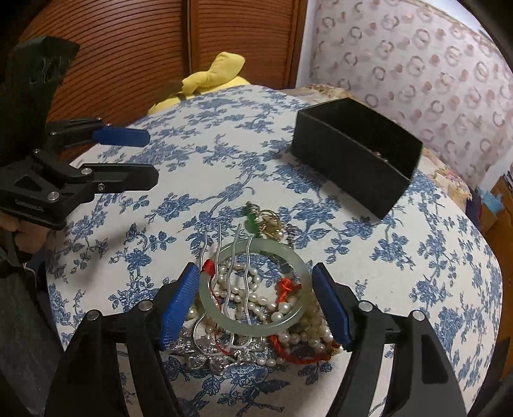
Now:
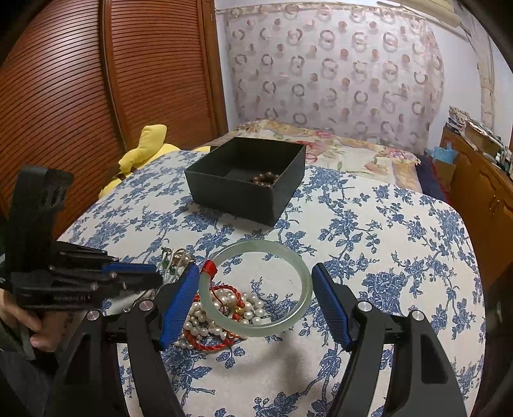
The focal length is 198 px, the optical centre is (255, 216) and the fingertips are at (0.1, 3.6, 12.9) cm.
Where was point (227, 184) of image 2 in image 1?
[353, 150]
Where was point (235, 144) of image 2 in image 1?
[345, 106]
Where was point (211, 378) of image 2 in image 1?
[285, 394]
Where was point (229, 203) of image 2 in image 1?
[340, 171]
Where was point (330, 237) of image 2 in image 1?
[426, 254]
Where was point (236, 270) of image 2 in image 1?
[342, 262]
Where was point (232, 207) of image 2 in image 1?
[341, 177]
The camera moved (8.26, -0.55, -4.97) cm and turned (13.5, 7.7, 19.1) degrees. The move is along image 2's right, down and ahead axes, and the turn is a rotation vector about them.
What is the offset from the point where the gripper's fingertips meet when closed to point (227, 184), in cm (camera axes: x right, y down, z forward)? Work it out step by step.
Match in image 1: (353, 150)
Lens distortion: too large to triangulate
Estimated depth ≈ 22.3 cm
Right of the camera = (x - centre x) × depth / focal length = (227 - 255) × 22.3 / 198 = -3.2 cm
Down from the camera = (y - centre y) × depth / focal length = (184 - 216) × 22.3 / 198 = -3.6 cm
From the fingertips = (right, down, depth) - fingertips = (-3.2, -3.6, 22.3) - (0.1, 3.6, 12.9) = (-3.3, -7.2, 9.4) cm
Between the fingers? no
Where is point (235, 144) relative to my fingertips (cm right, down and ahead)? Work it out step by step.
Match in image 1: (345, 106)
Lens distortion: too large to triangulate
Estimated depth ≈ 32.6 cm
Right of the camera ≈ -3.4 cm
Down from the camera ≈ -12.5 cm
From the fingertips = (right, down, depth) - fingertips = (-3.4, -12.5, 32.6) - (0.1, 3.6, 12.9) = (-3.5, -16.1, 19.7) cm
Between the fingers? no
